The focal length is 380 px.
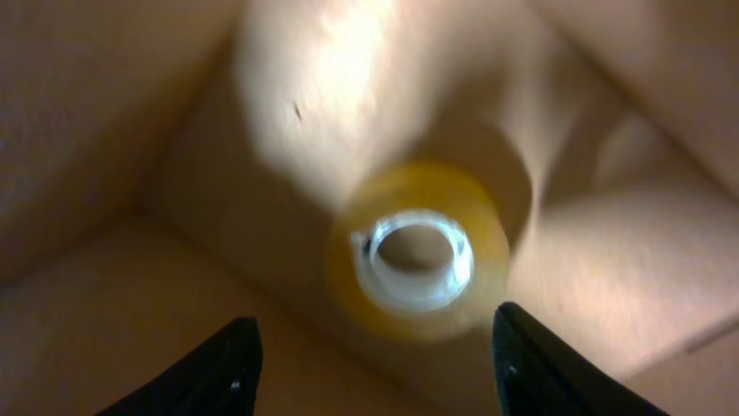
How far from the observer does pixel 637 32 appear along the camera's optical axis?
0.298 feet

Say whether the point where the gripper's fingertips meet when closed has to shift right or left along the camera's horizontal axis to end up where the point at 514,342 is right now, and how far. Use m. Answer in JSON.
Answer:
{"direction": "right", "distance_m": 0.034}

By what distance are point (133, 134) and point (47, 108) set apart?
0.034 m

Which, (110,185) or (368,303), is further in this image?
(368,303)

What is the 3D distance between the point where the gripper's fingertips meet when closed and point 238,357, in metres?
0.031

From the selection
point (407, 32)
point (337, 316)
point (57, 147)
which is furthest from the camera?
point (337, 316)

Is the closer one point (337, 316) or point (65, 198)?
point (65, 198)

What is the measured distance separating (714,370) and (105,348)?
0.606ft

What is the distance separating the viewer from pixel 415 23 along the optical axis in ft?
0.333

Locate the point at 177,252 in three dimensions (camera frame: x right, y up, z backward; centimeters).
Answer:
(-6.9, -1.7, -13.6)

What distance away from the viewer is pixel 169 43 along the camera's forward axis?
0.085 metres

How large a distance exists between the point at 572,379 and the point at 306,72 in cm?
9.9

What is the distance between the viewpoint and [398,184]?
0.120m

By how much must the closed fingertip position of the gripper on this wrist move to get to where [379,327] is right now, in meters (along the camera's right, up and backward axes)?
(0.005, -0.010, -0.044)

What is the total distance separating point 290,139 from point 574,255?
0.101 metres

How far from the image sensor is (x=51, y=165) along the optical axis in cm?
7.8

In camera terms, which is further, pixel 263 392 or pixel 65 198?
pixel 263 392

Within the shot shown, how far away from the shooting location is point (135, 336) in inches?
4.20

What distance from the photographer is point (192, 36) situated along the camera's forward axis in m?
0.092

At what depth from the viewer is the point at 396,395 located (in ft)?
0.509

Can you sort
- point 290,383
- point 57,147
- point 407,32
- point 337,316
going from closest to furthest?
point 57,147 → point 407,32 → point 290,383 → point 337,316

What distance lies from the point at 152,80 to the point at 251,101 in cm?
3.2

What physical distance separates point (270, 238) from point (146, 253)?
0.137 feet

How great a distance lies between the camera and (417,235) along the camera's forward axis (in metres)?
0.129

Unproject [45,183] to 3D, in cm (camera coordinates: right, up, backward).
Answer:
(-6.9, 0.5, -8.0)

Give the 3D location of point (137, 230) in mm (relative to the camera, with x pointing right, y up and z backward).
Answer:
(-81, -9, -132)

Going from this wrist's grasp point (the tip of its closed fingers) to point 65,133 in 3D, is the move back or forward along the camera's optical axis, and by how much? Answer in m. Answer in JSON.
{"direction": "back", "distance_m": 0.020}
